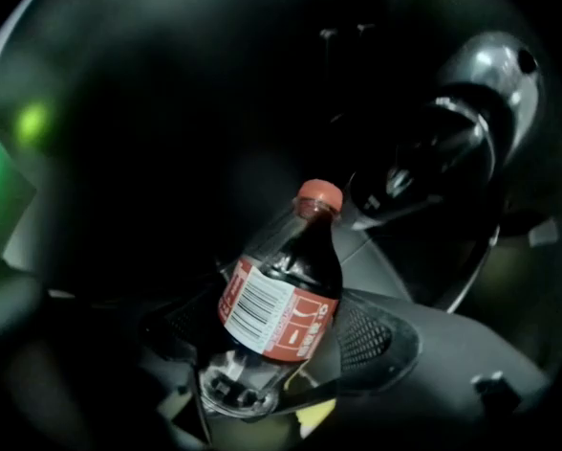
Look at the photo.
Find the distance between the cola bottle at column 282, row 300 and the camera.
5.6 centimetres
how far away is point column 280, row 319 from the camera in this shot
5.6 centimetres
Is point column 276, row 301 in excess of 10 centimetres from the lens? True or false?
false
